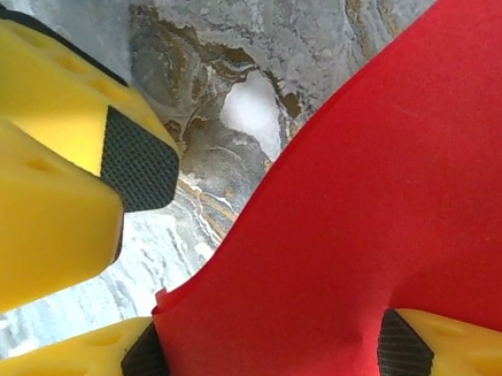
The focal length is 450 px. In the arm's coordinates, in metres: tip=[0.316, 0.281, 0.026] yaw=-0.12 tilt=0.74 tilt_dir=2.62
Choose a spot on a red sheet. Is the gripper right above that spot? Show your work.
Red sheet: at (461, 185)
Going straight down, the gripper lands at: (277, 332)
Gap right in the image ≈ 0.031 m
Gap up in the image ≈ 0.033 m
Image right, in the arm's axes = (cos(yaw), sin(yaw)) = (cos(-0.12), sin(-0.12)) = (0.993, -0.120)
Image up, in the arm's axes = (-sin(yaw), cos(yaw)) = (0.120, 0.993)
Move = gap right · image right + gap up · image up = 0.031 · (0.993, -0.120) + 0.033 · (0.120, 0.993) = (0.035, 0.029) m
New position = tip + move = (0.316, 0.281) + (0.035, 0.029) = (0.351, 0.310) m
Distance to move = √(0.035² + 0.029²) = 0.045 m
Lined up (within 0.02 m)? 0.045 ≥ 0.02, so no
